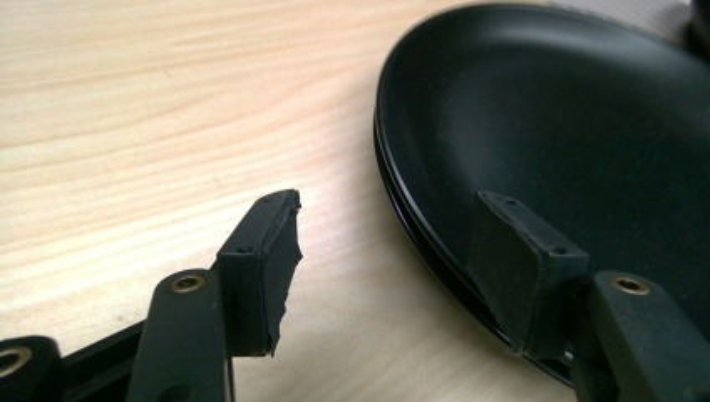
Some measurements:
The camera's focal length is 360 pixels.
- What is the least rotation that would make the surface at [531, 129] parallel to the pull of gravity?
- approximately 83°
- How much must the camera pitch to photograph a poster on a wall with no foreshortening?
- approximately 56°
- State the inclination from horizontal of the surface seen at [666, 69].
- approximately 33°
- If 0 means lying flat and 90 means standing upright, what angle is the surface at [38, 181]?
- approximately 0°
